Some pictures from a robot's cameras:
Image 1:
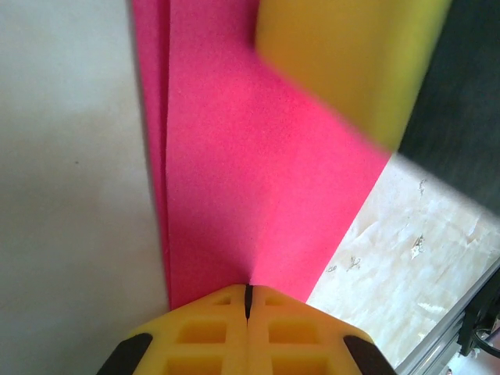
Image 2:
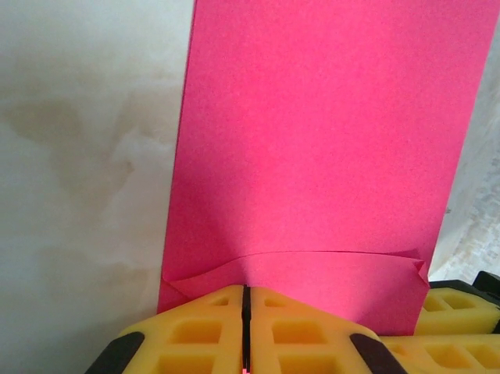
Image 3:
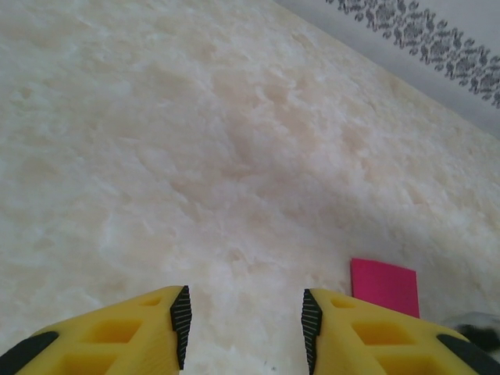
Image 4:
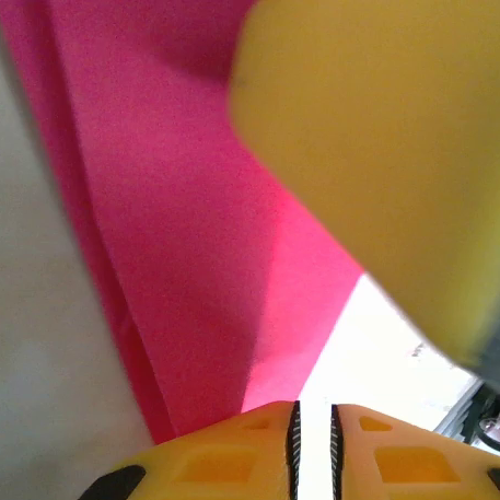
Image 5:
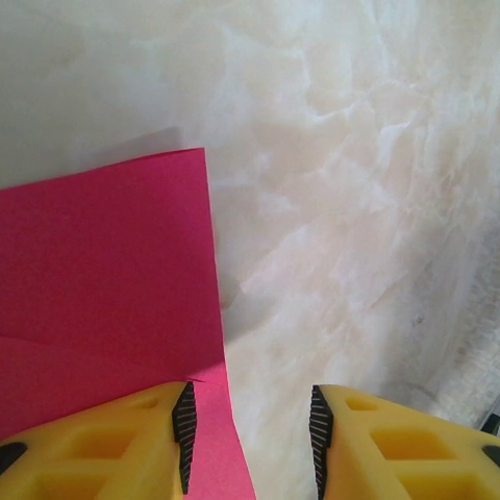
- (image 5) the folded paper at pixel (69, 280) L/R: Left.
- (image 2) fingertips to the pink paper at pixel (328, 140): 5 centimeters.
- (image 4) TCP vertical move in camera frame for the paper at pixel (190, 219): Up.
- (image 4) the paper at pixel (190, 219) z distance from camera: 7 centimeters.
